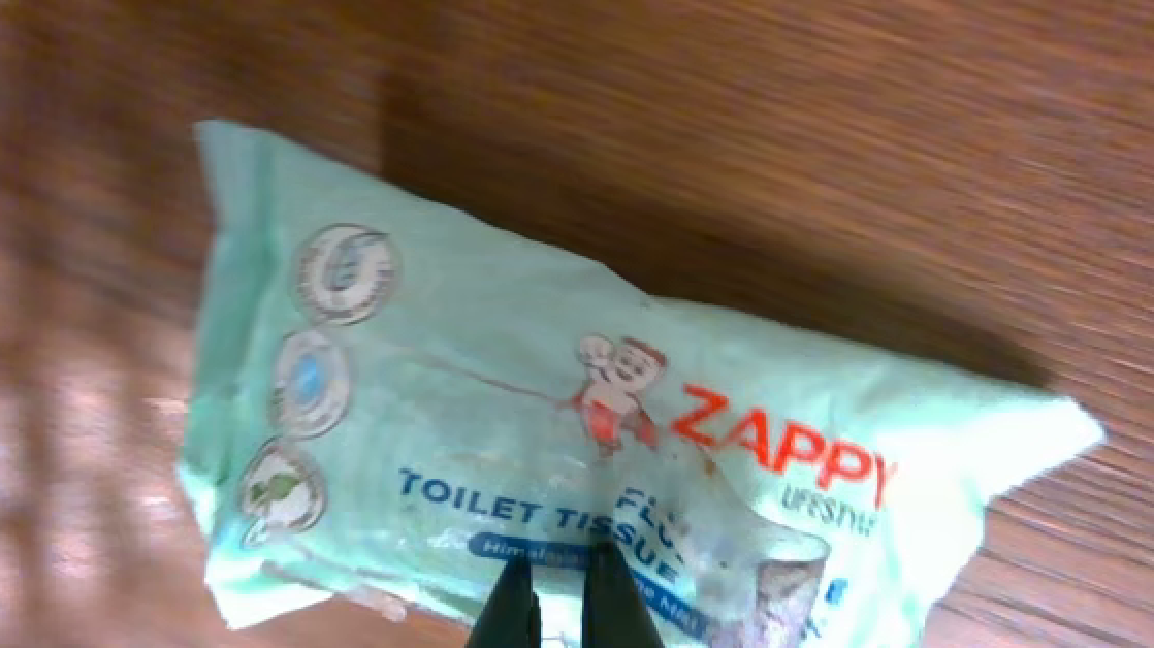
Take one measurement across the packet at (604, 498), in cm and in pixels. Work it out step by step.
Actual span ≈ 12.5 cm
Edge pixels: (198, 363), (929, 606)
Span in the image = √((929 - 198)² + (606 - 363)²) = 770 px
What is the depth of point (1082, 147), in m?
0.096
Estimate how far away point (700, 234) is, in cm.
10.8
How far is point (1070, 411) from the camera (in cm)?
9.7
